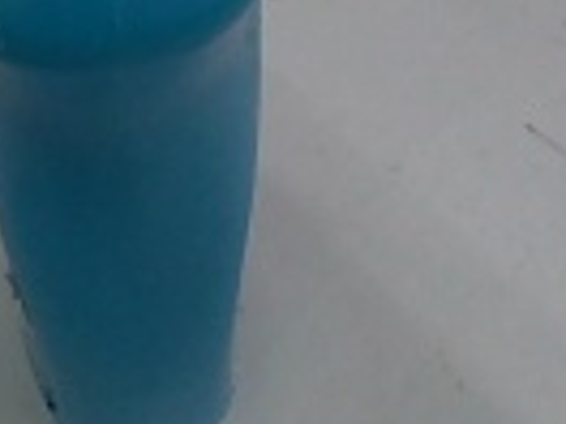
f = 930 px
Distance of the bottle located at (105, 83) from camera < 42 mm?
Nope.
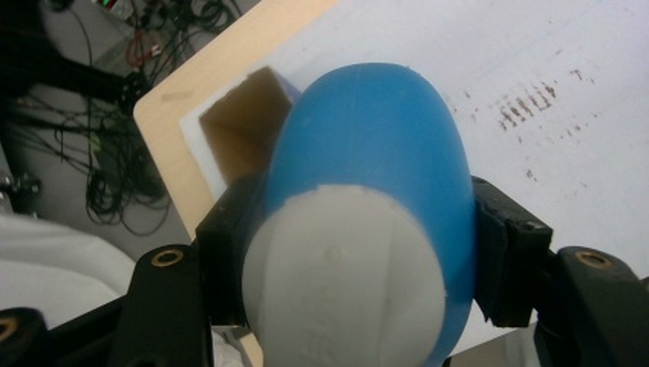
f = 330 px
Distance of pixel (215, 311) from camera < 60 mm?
Nope.
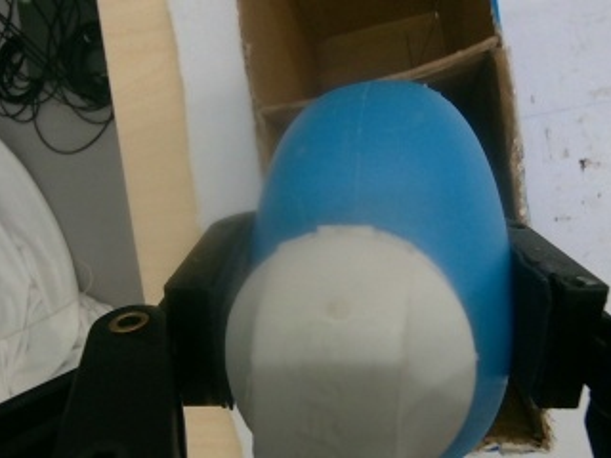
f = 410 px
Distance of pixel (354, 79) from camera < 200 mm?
Nope.
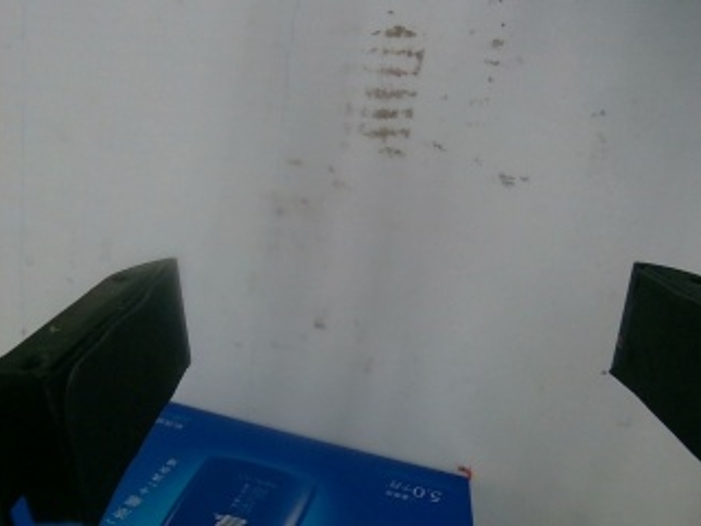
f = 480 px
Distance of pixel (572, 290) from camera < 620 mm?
Yep.
